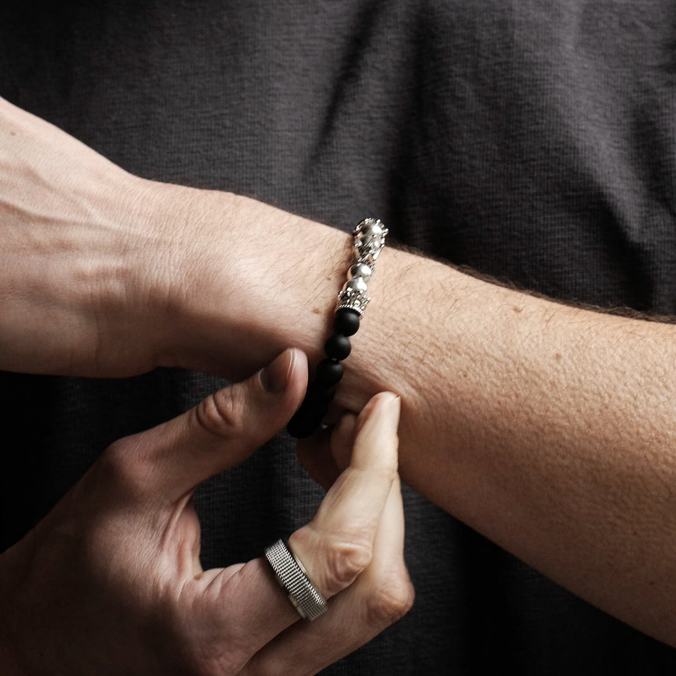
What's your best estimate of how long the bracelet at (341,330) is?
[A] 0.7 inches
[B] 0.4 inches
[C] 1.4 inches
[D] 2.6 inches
D
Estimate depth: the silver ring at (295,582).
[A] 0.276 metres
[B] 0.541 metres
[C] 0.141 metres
A
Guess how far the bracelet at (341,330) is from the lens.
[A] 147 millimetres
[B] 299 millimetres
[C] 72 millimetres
B
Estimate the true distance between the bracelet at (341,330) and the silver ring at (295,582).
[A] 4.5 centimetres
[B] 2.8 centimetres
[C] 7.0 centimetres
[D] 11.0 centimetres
C
